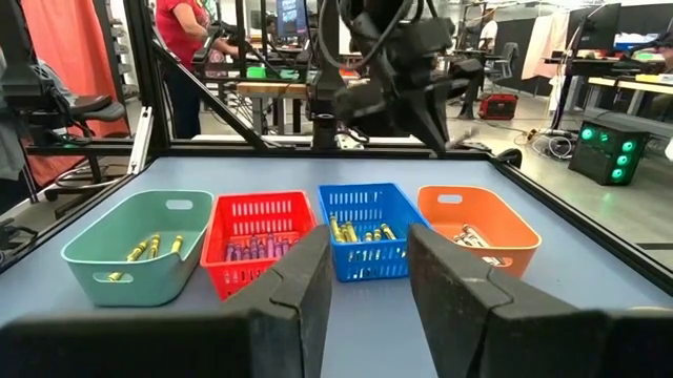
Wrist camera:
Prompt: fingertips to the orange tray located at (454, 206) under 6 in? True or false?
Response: false

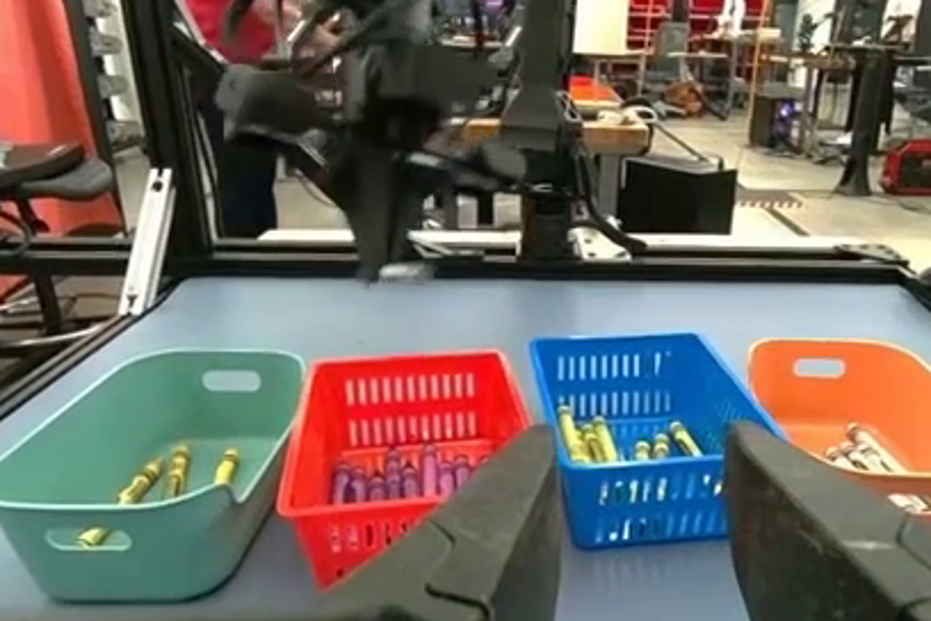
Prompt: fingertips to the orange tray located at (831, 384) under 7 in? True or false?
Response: false

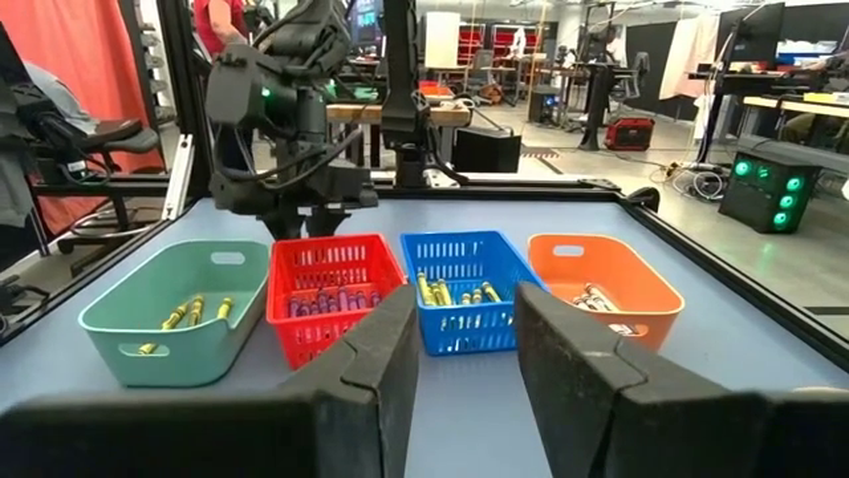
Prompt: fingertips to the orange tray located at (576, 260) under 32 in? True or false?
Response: true

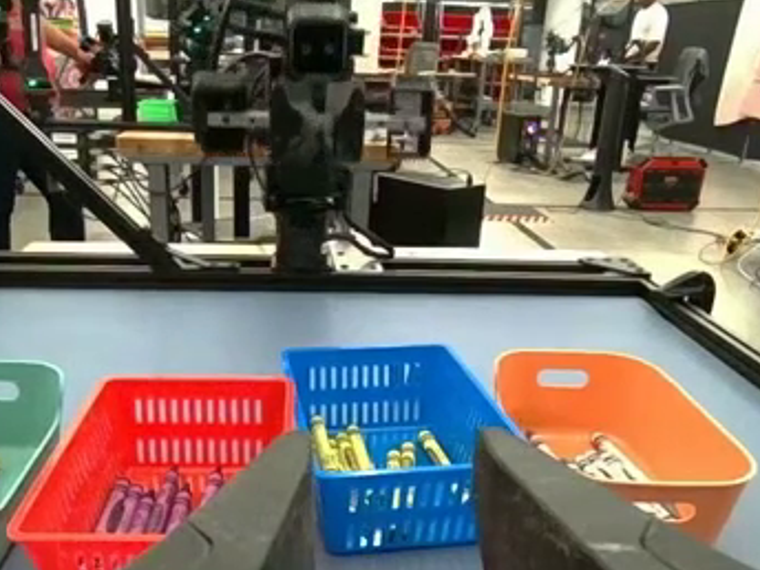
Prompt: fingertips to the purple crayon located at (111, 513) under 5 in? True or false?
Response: false

